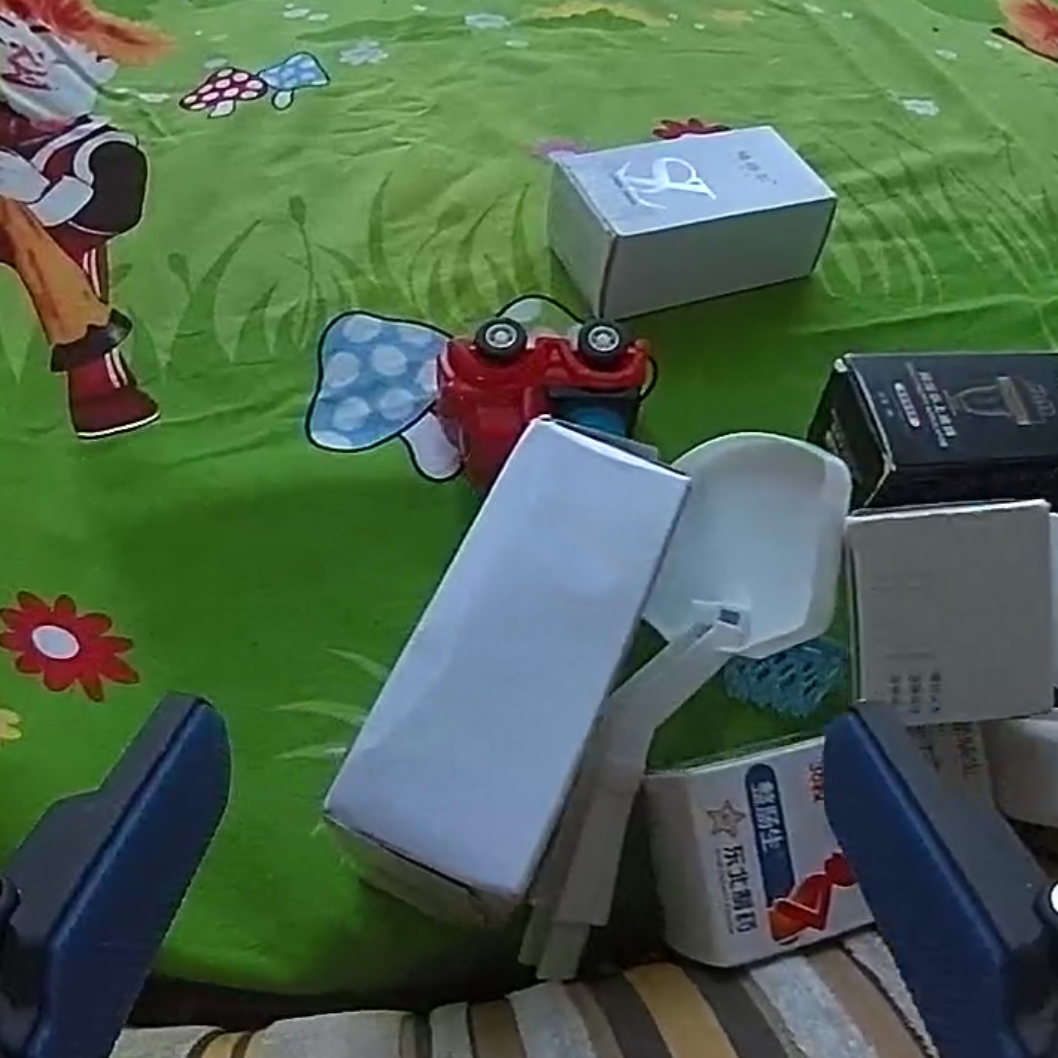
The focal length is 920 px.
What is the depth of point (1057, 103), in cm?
40.6
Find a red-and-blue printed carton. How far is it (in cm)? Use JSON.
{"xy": [756, 859], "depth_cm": 15.7}
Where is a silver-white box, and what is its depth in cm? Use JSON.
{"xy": [687, 216], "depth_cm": 26.2}
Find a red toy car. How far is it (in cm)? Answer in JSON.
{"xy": [538, 382], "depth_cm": 23.0}
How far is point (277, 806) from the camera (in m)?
0.19
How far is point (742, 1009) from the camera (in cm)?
14.0
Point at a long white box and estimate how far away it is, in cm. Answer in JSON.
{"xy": [510, 665], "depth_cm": 15.0}
